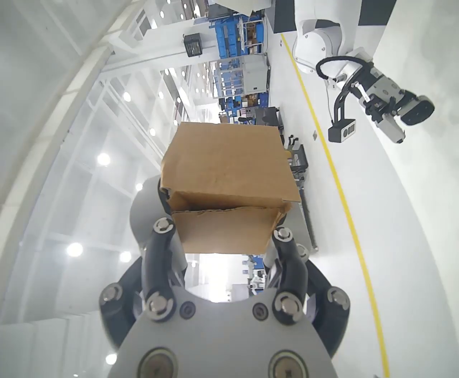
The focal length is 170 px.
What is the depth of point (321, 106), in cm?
230.3
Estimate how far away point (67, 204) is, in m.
4.36
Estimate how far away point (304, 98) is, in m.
2.87
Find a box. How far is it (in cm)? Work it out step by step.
Location: (228, 181)
Edge pixels: (161, 187), (297, 190)
Size in pixels = √((297 − 161)² + (190 − 187)²) = 136 px
Actual size ≈ 7.9 cm
Depth = focal length × actual size ÷ size in pixels = 170 × 7.9 ÷ 136 = 9.9 cm
